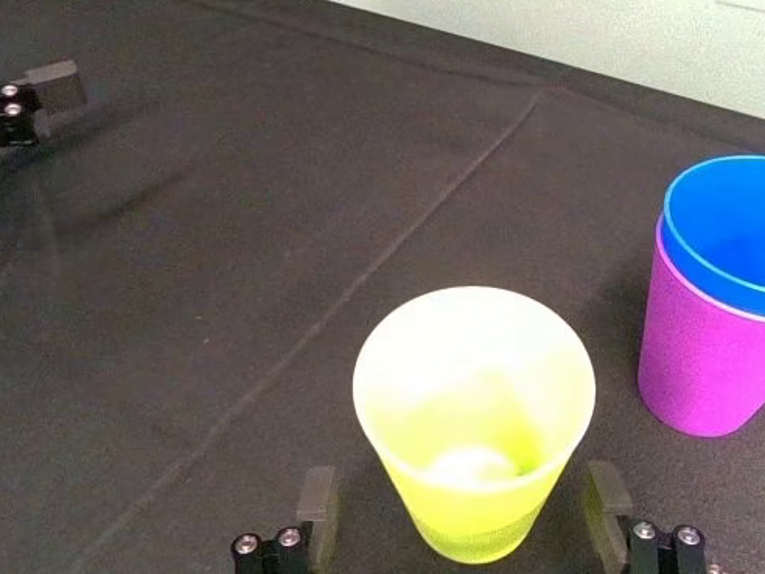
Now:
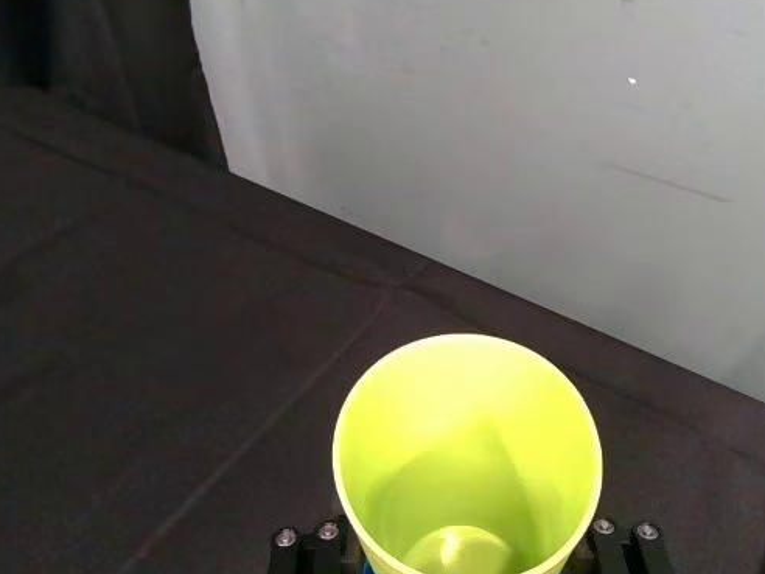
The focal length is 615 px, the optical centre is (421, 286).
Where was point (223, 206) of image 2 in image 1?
[346, 30]
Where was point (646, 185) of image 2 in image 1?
out of view
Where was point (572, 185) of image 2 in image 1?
[680, 31]
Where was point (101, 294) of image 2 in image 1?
[244, 103]
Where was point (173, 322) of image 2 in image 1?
[324, 122]
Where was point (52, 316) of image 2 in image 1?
[199, 122]
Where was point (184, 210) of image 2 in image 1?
[307, 35]
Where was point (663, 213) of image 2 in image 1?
out of view
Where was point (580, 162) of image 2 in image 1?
[692, 3]
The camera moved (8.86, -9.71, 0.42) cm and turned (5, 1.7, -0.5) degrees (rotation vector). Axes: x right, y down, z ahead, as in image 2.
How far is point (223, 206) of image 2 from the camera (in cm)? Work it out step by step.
Match in image 1: (346, 30)
Lens distortion: small
Without the rotation = (346, 30) rotated by (-5, -1.7, 0.5) degrees = (332, 89)
Shift in y = 89 - 206 = -117 px
Pixels from centre = 89 - 286 = -197 px
Depth = (focal length × move down - pixels from centre × move ahead) / shift = (615 × (-9.71) - (-197) × 0.42) / (-117) = (-5971.65 - (-82.74)) / (-117) = -5888.91 / (-117) = 50.3 cm
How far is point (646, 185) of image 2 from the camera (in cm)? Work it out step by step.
Match in image 1: out of view, so can't triangulate
Depth ≈ 59.6 cm
